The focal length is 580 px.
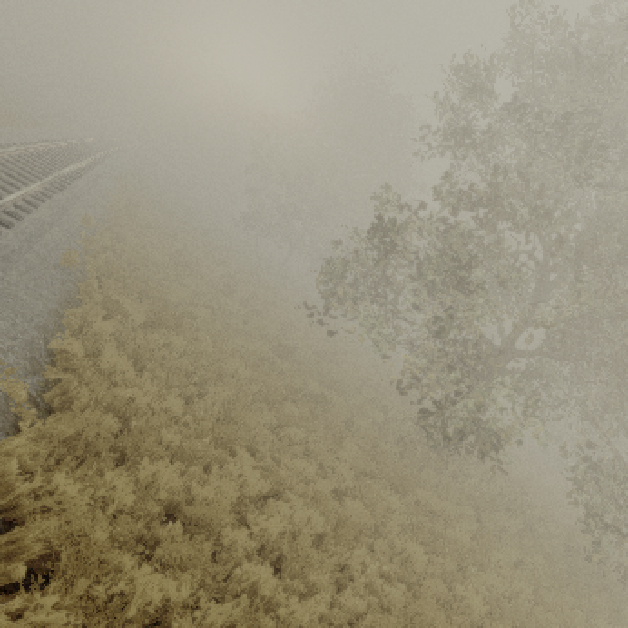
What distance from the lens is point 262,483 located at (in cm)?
914

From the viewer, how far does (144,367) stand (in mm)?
12101

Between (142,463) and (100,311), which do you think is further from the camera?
(100,311)

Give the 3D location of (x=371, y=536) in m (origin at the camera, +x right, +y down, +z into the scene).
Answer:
(1.11, 4.06, 10.54)

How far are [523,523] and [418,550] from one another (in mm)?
8938

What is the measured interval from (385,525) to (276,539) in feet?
11.8

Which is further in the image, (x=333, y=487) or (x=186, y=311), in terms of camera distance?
(x=186, y=311)

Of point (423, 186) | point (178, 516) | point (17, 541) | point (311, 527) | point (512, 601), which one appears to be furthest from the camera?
point (423, 186)

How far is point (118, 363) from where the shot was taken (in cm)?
1055

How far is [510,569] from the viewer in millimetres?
12230

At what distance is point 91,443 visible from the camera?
25.8 feet

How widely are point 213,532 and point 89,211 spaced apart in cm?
1751

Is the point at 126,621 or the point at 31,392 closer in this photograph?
the point at 126,621

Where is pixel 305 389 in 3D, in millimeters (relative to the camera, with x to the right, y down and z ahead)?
(-104, 2218, 17257)

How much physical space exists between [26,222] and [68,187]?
8826mm

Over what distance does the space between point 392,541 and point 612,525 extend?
25.5 ft

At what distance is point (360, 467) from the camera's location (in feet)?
41.6

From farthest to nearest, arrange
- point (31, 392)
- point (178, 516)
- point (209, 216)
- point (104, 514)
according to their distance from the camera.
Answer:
point (209, 216) → point (31, 392) → point (178, 516) → point (104, 514)
